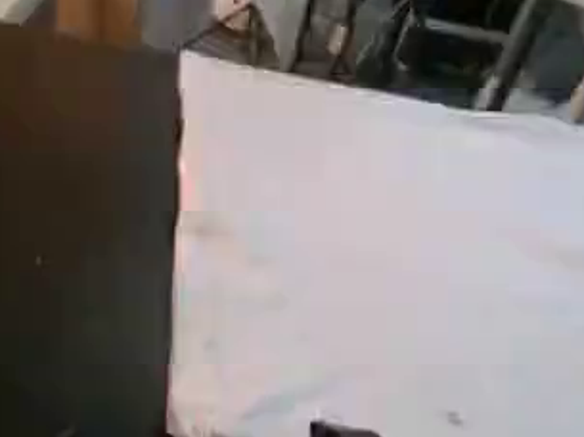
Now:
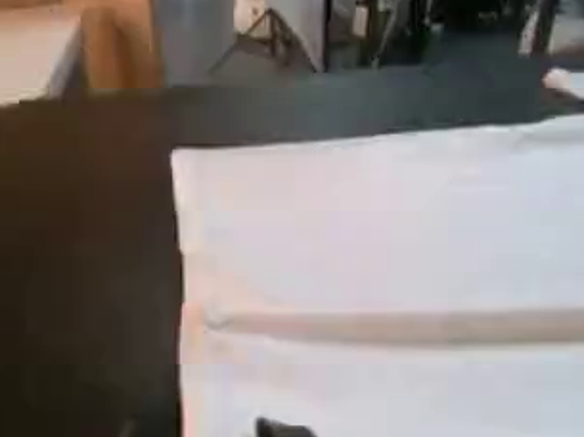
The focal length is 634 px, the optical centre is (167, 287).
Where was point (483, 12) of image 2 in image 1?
[445, 64]
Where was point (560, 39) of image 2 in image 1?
[514, 107]
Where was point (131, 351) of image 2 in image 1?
[53, 351]
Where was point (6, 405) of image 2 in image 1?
out of view
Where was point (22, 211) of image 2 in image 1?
out of view
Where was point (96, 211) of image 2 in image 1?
[42, 167]
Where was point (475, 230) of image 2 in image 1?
[463, 294]
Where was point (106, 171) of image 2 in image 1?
[62, 123]
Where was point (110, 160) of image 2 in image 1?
[69, 111]
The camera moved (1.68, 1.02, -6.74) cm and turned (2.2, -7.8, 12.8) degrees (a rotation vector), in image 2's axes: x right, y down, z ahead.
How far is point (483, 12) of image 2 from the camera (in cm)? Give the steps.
In image 1: (445, 64)
Lens distortion: small
Corrected for the turn = (445, 64) rotated by (-2.2, 7.8, -12.8) degrees = (491, 9)
Shift in x = 491 - 483 = 8 px, too small to triangulate
Depth by eye ~ 375.8 cm
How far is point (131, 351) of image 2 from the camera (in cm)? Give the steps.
In image 1: (53, 351)
Lens distortion: small
Corrected for the turn = (53, 351) rotated by (-2.2, 7.8, -12.8) degrees = (159, 388)
Shift in y = 388 - 351 = 37 px
Pixels from centre = 388 - 287 = 101 px
Depth = (focal length * move down - pixels from centre * move ahead) / shift = (634 * 1.02 - 101 * (-6.74)) / 37 = (646.68 - (-680.74)) / 37 = 1327.42 / 37 = 35.9 cm
